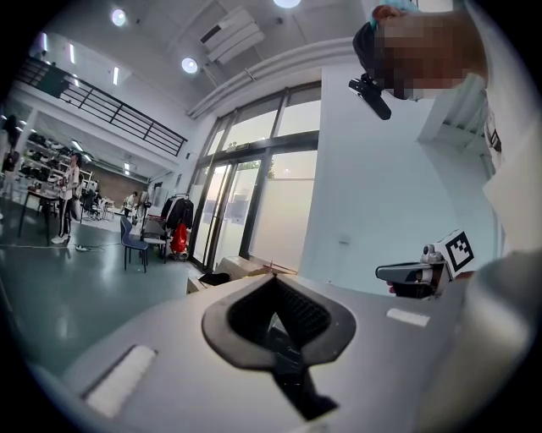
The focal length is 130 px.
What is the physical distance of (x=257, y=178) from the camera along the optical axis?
6.685ft

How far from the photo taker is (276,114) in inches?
87.06

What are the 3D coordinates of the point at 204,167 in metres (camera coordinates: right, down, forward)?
(-1.861, -1.263, 3.150)

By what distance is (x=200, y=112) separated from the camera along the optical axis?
11.245 ft

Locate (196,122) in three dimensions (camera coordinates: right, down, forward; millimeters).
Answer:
(-2810, -3417, 3736)

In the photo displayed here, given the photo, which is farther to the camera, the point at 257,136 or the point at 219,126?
the point at 219,126

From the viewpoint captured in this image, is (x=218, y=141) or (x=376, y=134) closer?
(x=376, y=134)

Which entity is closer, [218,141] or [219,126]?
[218,141]

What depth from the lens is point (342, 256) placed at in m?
1.02

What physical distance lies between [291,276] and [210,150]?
407.8 cm

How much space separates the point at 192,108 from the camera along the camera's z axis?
326.4 centimetres

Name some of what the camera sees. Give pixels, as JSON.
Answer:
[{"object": "blue chair", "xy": [134, 246]}]

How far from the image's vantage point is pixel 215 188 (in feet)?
8.57

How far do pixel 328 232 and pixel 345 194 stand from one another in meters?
0.39

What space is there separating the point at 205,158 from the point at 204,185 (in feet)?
3.09

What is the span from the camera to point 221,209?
7.577 ft

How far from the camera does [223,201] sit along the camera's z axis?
7.665ft

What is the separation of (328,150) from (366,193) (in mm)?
630
